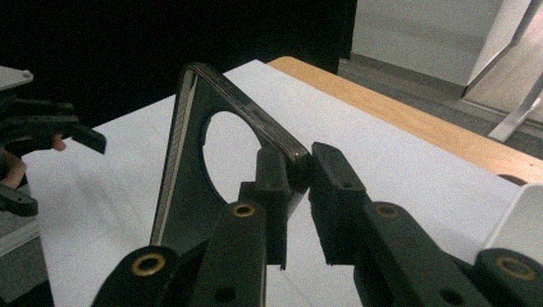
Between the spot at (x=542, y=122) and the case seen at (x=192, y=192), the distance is 74 inches.
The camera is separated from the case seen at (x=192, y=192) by 7 inches.
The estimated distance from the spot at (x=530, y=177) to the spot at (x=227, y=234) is 20 inches.
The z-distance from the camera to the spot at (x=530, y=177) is 15 inches.
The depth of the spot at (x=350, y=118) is 19 inches.
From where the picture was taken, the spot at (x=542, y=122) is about 55 inches away.
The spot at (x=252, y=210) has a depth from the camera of 3 inches.
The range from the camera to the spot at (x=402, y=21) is 63 inches.
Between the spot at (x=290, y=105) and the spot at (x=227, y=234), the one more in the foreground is the spot at (x=227, y=234).
